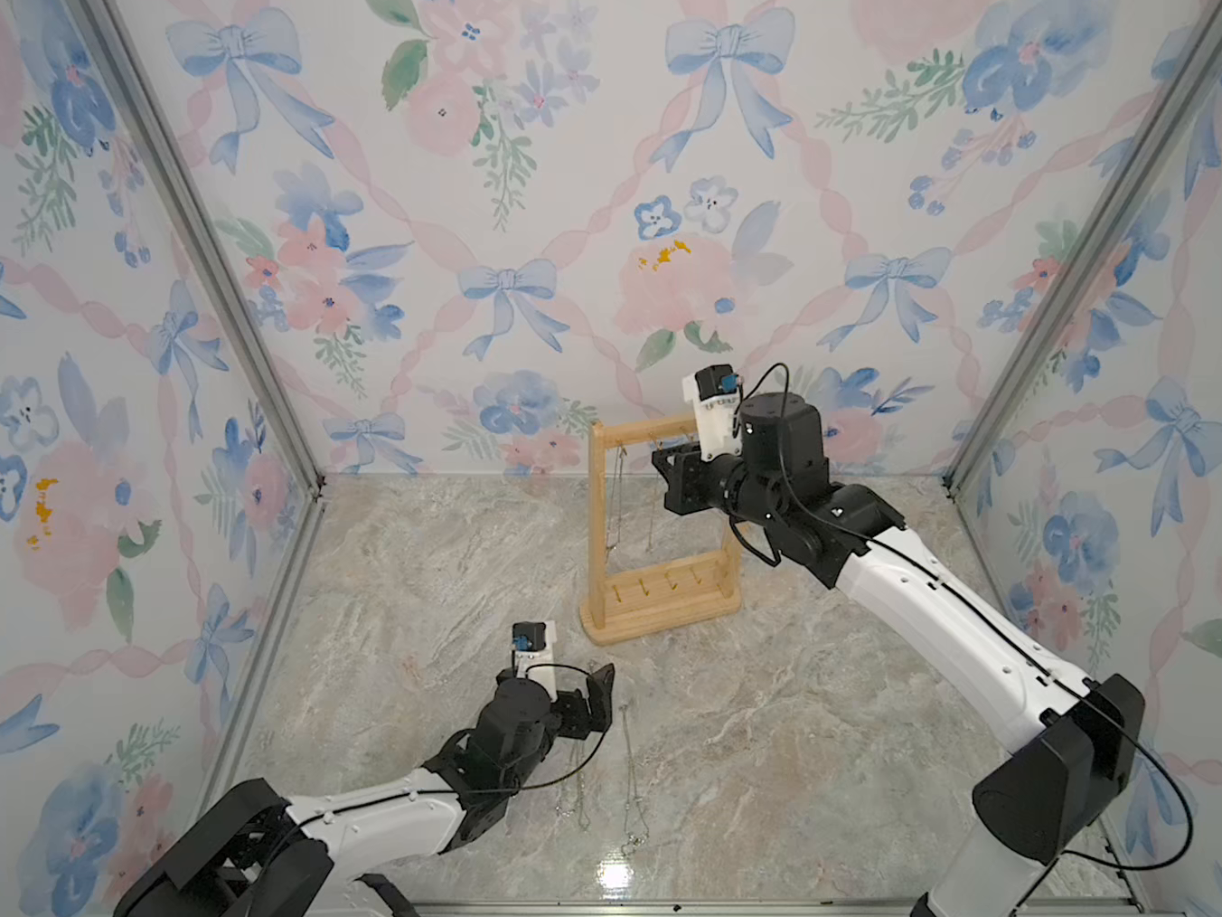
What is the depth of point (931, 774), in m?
0.894
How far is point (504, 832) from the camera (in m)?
0.846
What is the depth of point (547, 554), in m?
1.129
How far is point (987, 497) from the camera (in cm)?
119.3
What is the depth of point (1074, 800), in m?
0.454
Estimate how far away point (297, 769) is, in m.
0.897
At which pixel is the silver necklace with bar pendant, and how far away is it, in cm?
(621, 562), 111.4 cm
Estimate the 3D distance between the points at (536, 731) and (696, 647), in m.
0.414
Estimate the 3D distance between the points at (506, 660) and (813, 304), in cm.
70.0
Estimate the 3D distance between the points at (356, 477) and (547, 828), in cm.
73.7
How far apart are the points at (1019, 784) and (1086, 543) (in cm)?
64.8
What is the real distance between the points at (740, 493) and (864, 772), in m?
0.483
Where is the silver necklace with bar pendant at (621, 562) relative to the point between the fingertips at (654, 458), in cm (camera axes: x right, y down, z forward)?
-2.6, 12.7, 33.2
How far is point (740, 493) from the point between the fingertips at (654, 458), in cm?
16.0
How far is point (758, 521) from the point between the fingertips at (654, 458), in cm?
18.3
